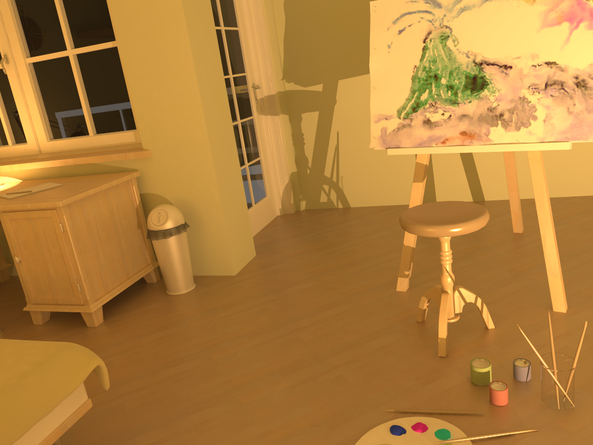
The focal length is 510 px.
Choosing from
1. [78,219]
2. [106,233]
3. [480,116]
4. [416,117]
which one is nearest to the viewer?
[480,116]

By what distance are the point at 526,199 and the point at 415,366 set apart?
2.33 metres

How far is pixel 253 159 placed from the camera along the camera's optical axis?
405 cm

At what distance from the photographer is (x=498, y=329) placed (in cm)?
219

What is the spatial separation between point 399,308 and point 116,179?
1.76 meters

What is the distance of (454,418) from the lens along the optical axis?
1715mm

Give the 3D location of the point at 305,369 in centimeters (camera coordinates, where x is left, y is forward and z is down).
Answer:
(-4, 212, 61)

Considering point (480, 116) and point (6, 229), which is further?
point (6, 229)

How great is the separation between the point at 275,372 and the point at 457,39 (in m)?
1.66

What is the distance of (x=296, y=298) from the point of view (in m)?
2.78

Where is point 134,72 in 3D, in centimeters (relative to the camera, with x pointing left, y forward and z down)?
(95, 300, -88)

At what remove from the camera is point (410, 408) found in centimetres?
179

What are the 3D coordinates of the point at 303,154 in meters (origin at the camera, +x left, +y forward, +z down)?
(-0.06, 4.32, -0.57)

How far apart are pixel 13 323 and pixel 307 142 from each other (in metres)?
2.50

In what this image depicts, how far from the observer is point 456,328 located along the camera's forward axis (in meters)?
2.26

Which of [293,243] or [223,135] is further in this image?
[293,243]

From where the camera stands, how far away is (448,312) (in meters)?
2.10

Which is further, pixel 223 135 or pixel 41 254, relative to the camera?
pixel 223 135

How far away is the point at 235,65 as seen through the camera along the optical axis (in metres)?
3.81

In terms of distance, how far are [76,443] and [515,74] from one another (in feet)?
7.46

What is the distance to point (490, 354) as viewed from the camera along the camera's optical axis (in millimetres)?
2030

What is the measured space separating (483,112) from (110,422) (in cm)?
201

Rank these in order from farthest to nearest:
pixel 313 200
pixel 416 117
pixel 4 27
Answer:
pixel 313 200, pixel 4 27, pixel 416 117
